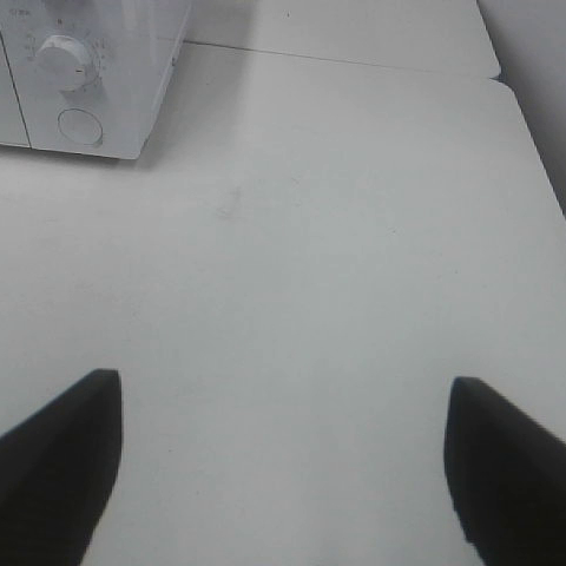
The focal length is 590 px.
Query: Tapping the round button @ <80, 126> on its right edge sends it which way, away from the centre or toward the centre of the image?
Result: away from the centre
Query: For someone facing the lens head-on, which arm, right or left, could reach the round button @ <80, 126> without crossing their body?
Result: right
